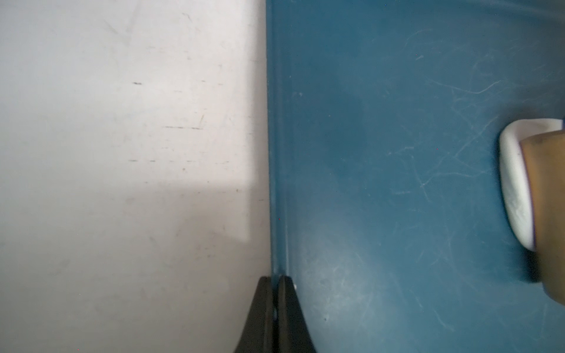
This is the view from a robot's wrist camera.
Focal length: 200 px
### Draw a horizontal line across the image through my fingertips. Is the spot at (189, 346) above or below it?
below

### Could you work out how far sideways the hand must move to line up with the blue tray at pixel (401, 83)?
7.0 centimetres right

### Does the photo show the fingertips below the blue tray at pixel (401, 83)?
yes

